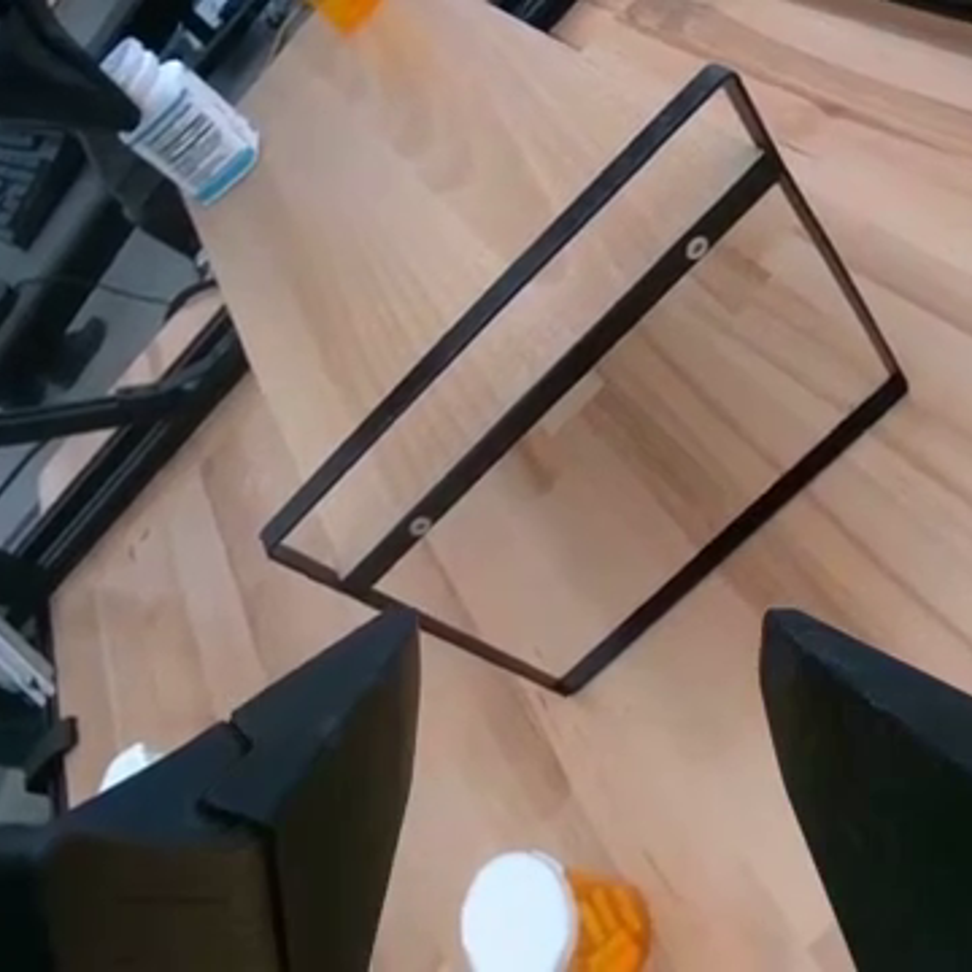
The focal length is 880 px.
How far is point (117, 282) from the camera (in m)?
0.980
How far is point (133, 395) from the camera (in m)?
0.706
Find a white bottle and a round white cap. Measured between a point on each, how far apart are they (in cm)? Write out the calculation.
White bottle: pixel (195, 139), depth ≈ 49.3 cm
Round white cap: pixel (519, 908), depth ≈ 30.1 cm
Offset in the image plane ≈ 38.8 cm
Depth offset = 49.3 − 30.1 = 19.2 cm
Straight-line distance = √(offset in the image plane² + depth offset²) = √(38.8² + 19.2²) = 43.3 cm
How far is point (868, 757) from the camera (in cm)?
8.0
